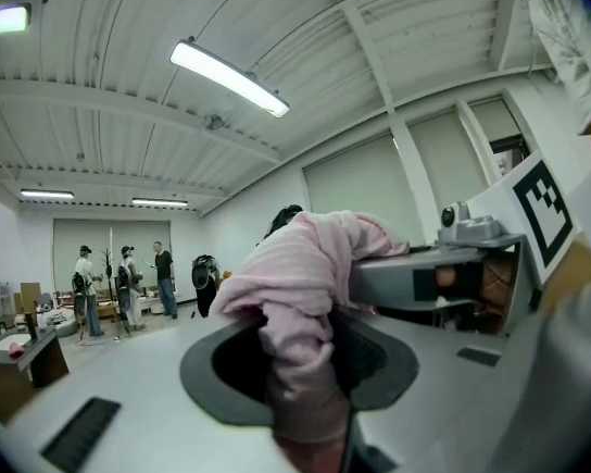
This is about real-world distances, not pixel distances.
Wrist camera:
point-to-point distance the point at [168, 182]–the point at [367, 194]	3.76 m
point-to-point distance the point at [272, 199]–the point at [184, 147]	1.81 m
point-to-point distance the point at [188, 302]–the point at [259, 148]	4.53 m
